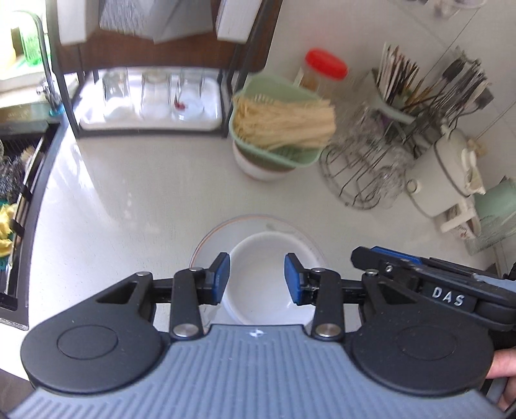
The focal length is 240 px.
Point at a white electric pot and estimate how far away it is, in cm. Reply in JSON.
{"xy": [445, 175], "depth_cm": 44.6}
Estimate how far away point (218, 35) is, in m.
0.268
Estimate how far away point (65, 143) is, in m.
0.327
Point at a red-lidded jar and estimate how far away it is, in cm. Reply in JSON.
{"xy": [321, 70], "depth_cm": 40.6}
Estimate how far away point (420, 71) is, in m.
0.480
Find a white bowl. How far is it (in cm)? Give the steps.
Pixel: (250, 168)
Edges: (234, 155), (281, 178)
Size in pixels = sqrt((281 - 234)**2 + (178 - 155)**2) = 52 px
True size ~ 8.3 cm
Distance = focal length * true size / size in pixels = 240 * 8.3 / 52 = 38.3 cm
